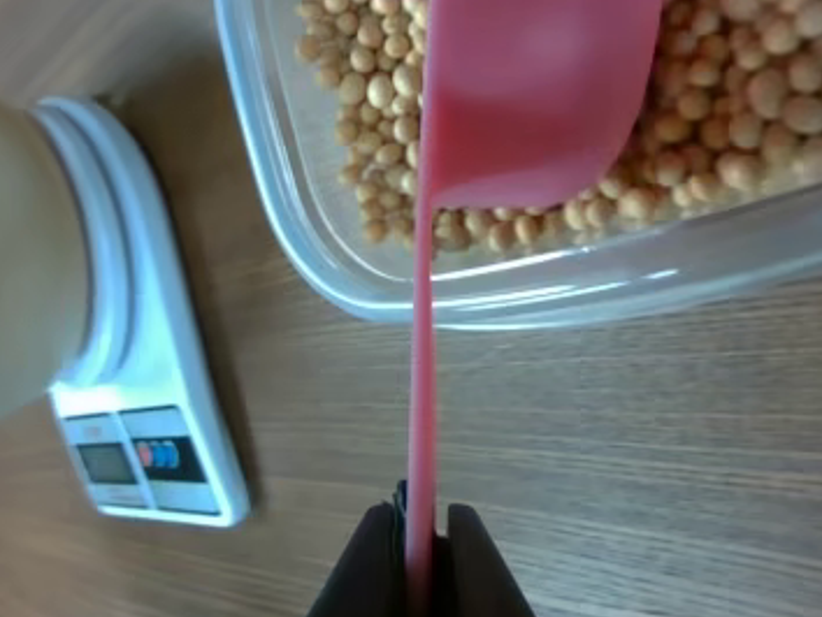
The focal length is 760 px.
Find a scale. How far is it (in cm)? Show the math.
Location: (140, 420)
Edges: (49, 98), (170, 520)
Apparent size = √((170 - 49)² + (520 - 98)²) = 439 px
Real size ≈ 21.1 cm
Depth = focal length · real size / apparent size = 760 · 21.1 / 439 = 36.5 cm
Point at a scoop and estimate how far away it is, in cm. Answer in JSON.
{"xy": [532, 151], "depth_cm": 12.1}
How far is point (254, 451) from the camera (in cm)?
33.9
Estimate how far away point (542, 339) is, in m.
0.223
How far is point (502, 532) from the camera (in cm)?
24.6
